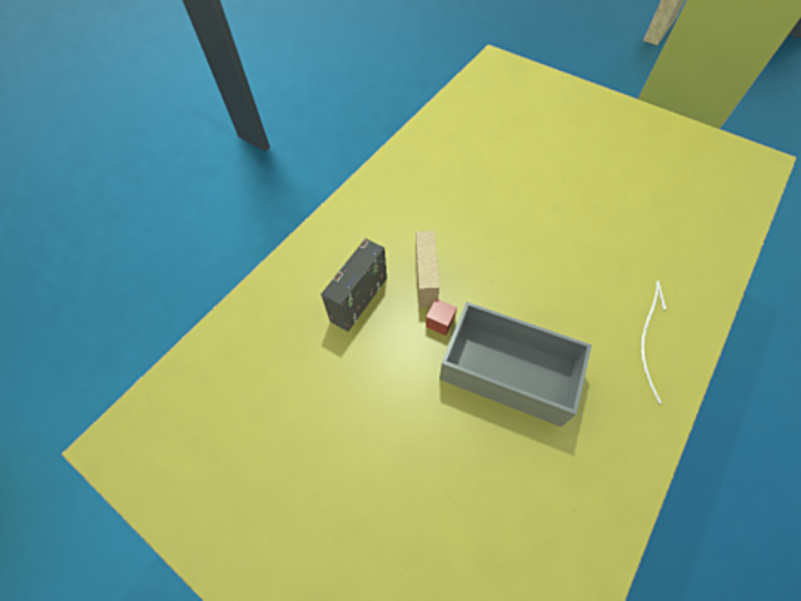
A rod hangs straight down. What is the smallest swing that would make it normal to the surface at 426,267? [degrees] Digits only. 0
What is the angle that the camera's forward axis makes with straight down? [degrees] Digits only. 30
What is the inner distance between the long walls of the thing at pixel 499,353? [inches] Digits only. 5.0
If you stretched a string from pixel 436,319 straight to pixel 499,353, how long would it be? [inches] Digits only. 5.7
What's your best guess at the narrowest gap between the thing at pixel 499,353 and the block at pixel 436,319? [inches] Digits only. 0.6
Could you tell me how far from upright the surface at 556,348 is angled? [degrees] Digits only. 1
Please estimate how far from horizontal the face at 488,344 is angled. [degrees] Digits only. 0
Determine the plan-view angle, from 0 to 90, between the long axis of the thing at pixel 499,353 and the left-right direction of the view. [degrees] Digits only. 23
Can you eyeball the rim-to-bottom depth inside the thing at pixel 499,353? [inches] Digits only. 3.1
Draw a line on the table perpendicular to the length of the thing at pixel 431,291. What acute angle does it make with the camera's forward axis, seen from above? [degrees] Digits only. 88
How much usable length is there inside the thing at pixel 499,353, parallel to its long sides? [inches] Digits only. 9.0
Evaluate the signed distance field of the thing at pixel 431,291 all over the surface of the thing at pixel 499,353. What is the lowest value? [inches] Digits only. 2.4
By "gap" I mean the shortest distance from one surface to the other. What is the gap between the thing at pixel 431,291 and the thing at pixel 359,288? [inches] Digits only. 2.6
